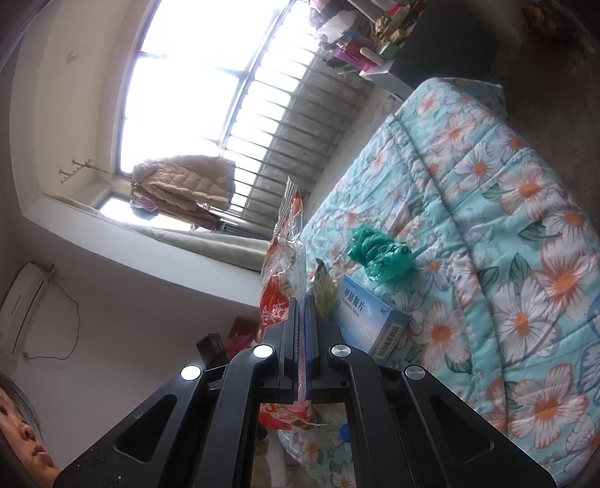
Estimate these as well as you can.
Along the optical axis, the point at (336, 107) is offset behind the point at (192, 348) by 36.5 cm.
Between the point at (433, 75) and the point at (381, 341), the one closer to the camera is the point at (381, 341).
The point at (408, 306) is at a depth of 23.3 cm.
